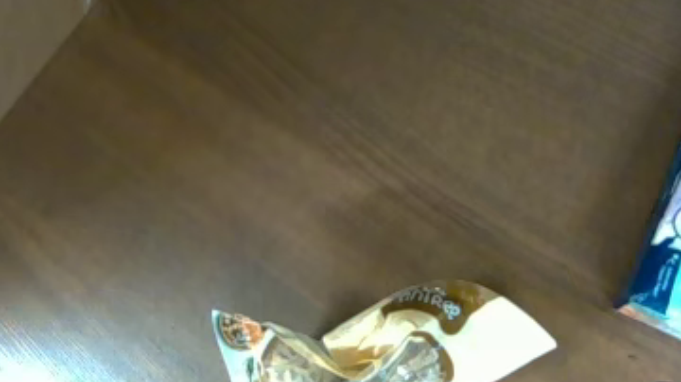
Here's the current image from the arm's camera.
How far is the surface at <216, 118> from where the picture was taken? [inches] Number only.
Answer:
20.5
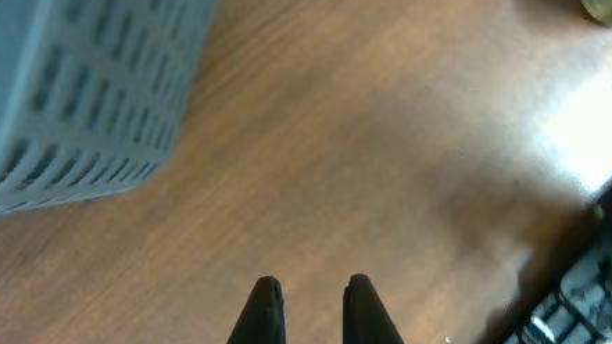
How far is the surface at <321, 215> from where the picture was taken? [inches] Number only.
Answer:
15.6
